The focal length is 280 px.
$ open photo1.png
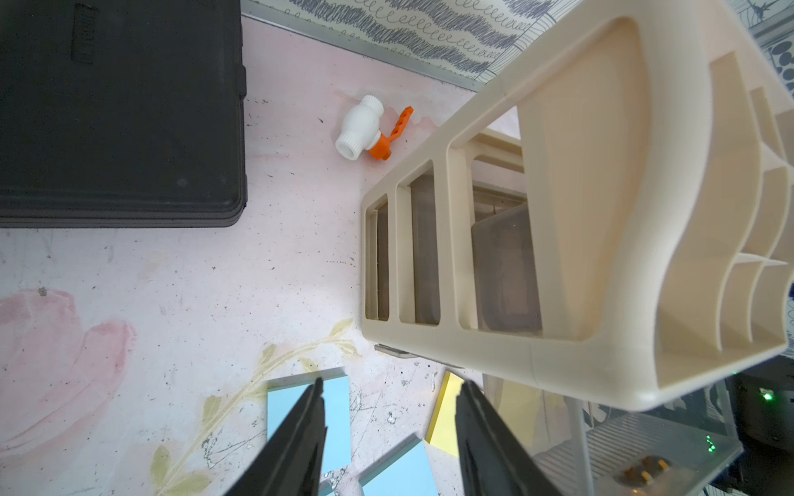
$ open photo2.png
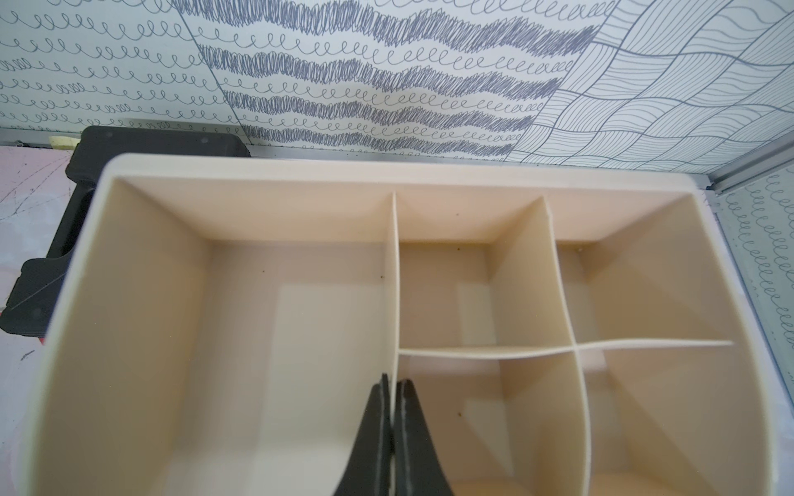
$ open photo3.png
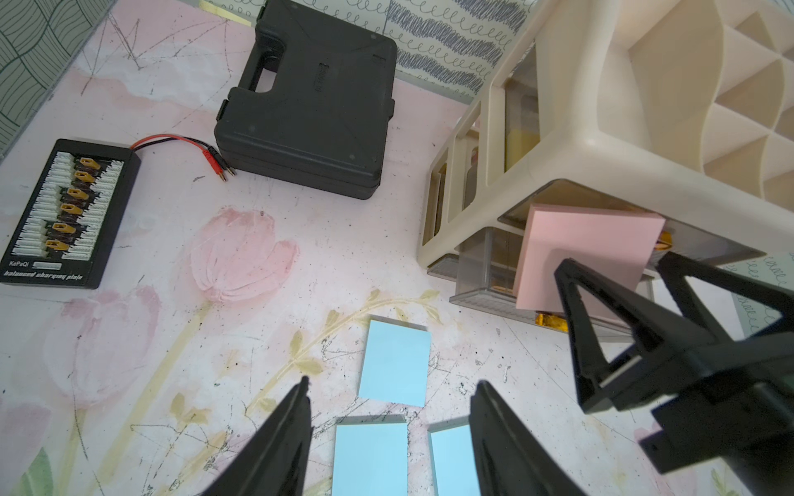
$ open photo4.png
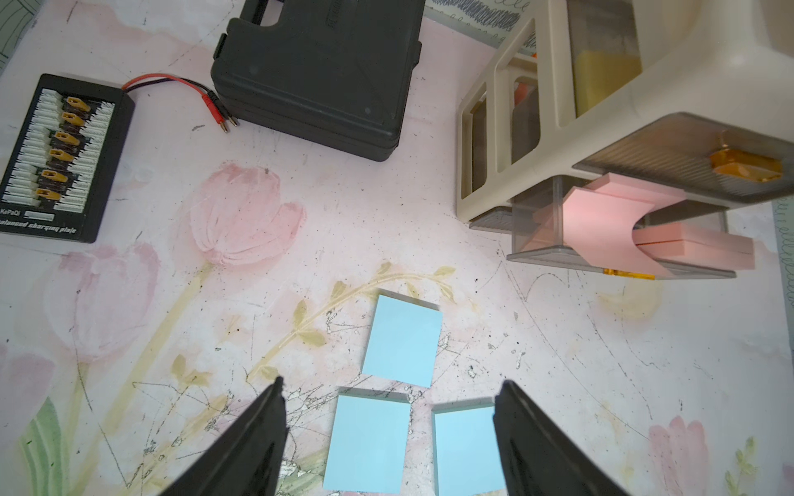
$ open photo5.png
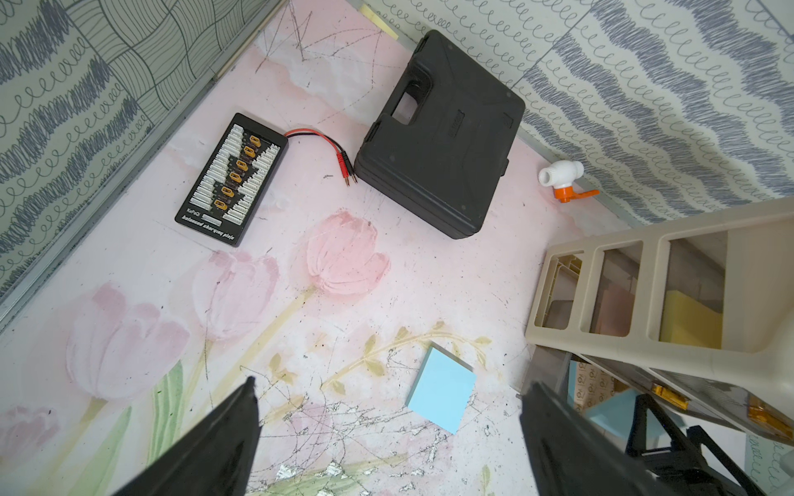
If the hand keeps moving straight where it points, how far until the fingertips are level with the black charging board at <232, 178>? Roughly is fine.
0.26 m.

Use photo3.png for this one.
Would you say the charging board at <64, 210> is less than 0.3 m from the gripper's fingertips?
No.

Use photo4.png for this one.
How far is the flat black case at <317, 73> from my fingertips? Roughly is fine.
0.28 m.

